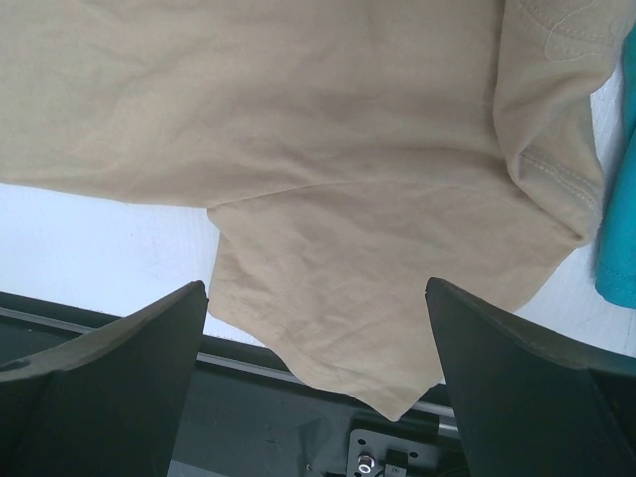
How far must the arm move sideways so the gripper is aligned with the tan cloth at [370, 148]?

right: 31 mm

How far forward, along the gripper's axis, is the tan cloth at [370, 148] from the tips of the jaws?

around 92 mm

